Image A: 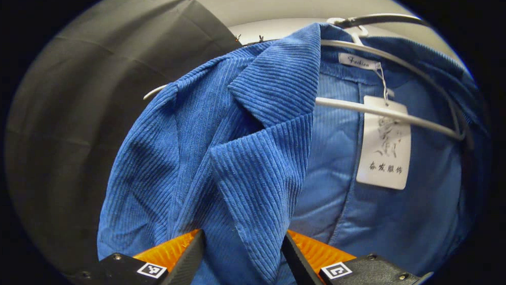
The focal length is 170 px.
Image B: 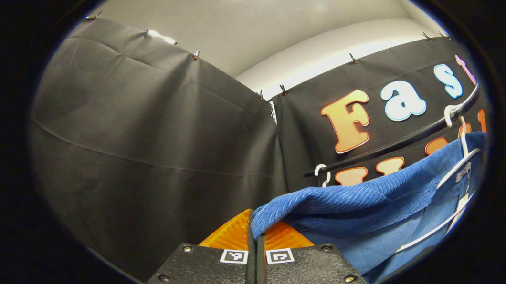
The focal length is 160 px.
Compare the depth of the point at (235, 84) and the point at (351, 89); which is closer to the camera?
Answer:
point at (351, 89)
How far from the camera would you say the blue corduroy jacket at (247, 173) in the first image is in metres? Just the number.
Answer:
0.098
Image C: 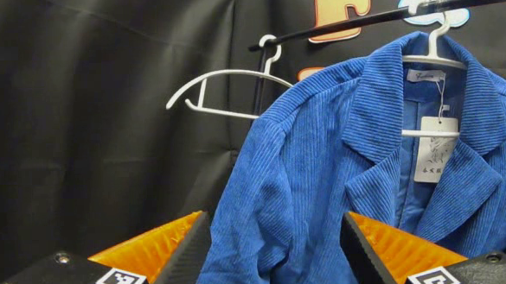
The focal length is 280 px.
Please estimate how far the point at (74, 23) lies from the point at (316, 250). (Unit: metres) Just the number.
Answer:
0.688
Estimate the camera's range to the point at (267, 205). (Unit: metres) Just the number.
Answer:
0.292
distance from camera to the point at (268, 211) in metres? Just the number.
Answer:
0.292
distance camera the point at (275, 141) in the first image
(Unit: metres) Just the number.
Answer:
0.105
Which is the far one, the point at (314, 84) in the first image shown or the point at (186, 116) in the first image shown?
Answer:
point at (186, 116) in the first image shown
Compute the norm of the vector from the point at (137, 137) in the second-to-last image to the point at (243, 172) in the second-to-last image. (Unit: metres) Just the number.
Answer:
0.482
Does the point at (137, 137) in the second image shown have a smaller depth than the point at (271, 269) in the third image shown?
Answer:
Nope
